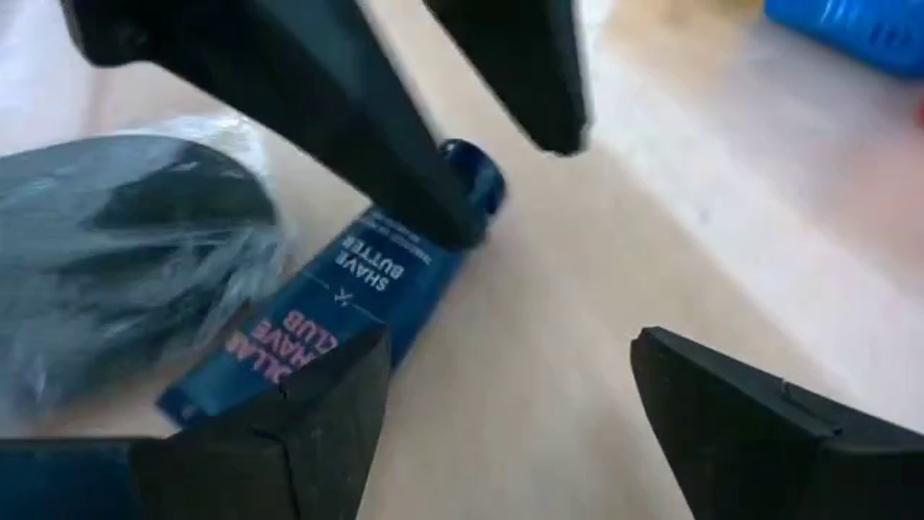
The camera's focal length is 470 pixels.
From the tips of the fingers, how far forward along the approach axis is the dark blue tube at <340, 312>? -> 0.6 cm
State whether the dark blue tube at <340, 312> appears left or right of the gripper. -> Left
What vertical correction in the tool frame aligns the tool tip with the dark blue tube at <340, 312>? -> 0.5 cm up
